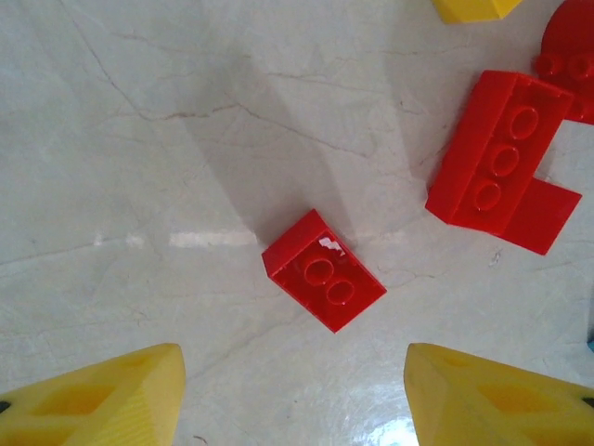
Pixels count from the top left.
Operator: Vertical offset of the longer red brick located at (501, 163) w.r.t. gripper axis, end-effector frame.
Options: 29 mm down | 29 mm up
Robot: 29 mm up
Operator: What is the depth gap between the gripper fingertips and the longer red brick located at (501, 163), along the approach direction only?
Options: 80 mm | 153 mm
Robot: 80 mm
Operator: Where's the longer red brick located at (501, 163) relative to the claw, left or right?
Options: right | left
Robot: right
